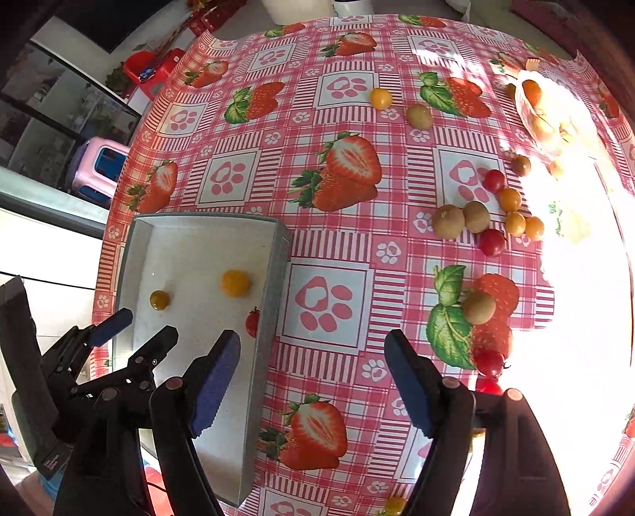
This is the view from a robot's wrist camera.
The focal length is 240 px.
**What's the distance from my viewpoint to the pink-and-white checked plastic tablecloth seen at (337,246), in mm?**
approx. 197 mm

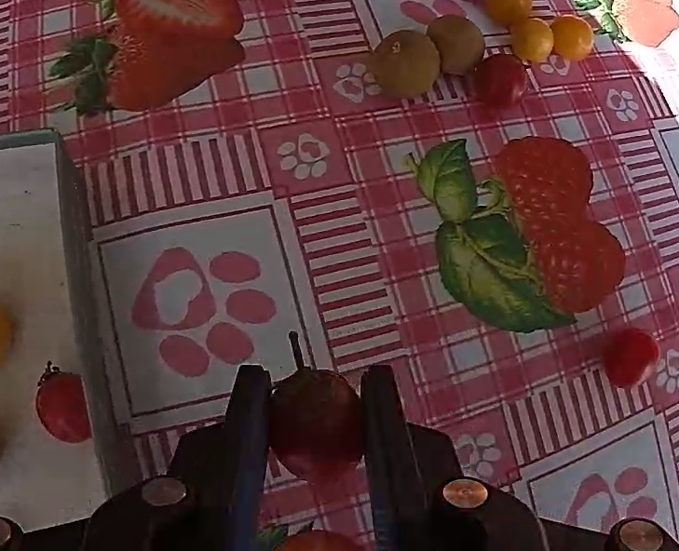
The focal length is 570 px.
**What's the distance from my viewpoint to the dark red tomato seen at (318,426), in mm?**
approx. 109 mm

